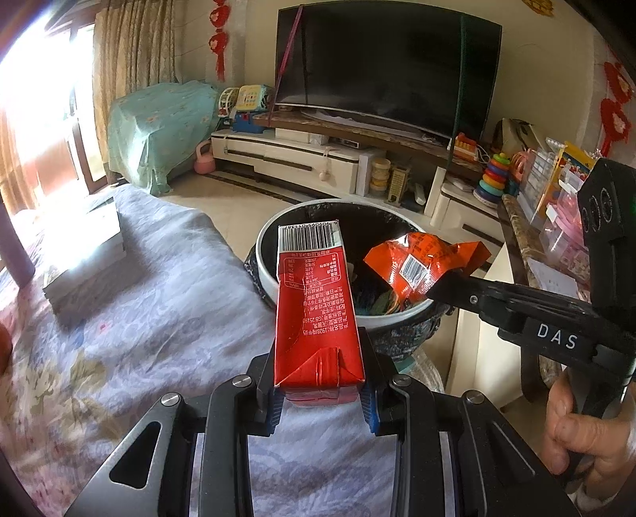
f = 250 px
Compare the depth of point [137, 228] and the TV cabinet at [298, 158]; which is closer to the camera? Point [137, 228]
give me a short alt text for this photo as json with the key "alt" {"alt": "a black gripper holding a red carton over a lined trash bin in a living room"}
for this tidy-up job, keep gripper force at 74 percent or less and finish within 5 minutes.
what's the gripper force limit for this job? 74 percent
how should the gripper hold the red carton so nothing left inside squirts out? gently, without squeezing hard
Which is at a greater distance from the camera, the trash bin at [264, 264] or the wrapper at [421, 262]? The trash bin
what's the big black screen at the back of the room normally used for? it's for watching shows and videos.
Can you tell how far the bluish floral cloth at [139, 318] is from the camera? Round it. 8 inches
